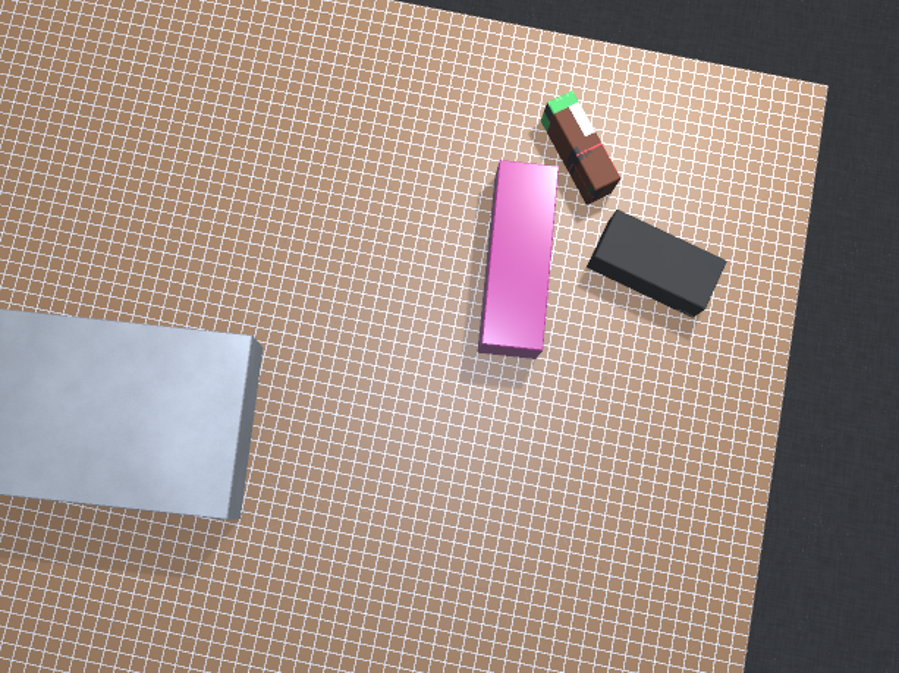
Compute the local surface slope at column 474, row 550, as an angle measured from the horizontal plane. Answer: 0°
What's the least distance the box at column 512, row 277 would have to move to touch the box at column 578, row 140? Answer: 16 mm
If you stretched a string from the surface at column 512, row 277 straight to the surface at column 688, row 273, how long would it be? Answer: 127 mm
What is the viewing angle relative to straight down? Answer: 10°
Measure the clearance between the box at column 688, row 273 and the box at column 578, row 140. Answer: 18 mm
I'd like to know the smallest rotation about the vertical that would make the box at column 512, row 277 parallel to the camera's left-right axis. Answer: 84°
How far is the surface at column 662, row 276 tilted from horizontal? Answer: 1°
